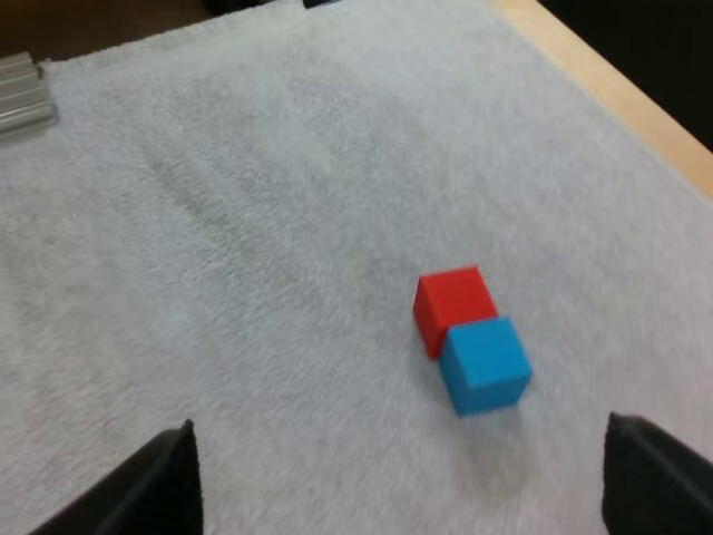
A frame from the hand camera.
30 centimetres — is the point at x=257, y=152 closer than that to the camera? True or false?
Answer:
false
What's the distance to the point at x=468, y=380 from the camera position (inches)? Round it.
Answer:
Roughly 15 inches.
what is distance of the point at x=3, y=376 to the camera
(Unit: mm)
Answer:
Depth: 412 millimetres.
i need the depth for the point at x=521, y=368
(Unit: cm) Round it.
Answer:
It's 38 centimetres away.
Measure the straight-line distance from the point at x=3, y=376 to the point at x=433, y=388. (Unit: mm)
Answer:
That's roughly 260 millimetres.
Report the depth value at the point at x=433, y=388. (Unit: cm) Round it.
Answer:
About 42 centimetres.
